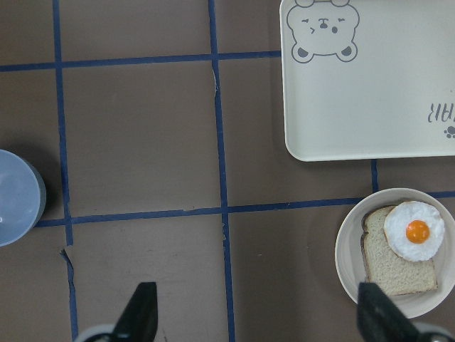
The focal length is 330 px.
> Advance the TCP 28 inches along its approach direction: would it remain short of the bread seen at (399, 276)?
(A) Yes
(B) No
(B)
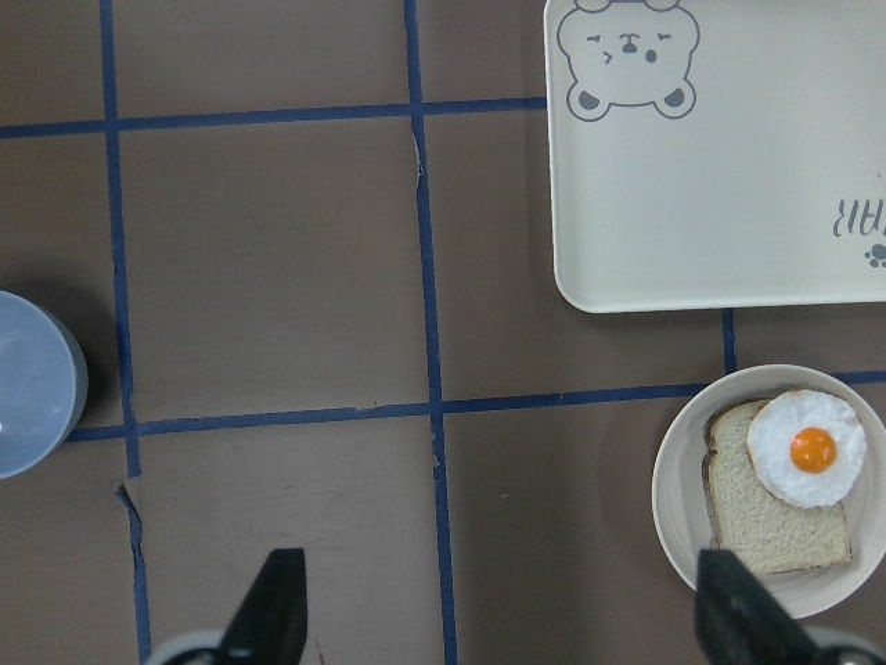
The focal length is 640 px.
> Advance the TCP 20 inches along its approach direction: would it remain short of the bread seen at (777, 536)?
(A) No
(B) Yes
(A)
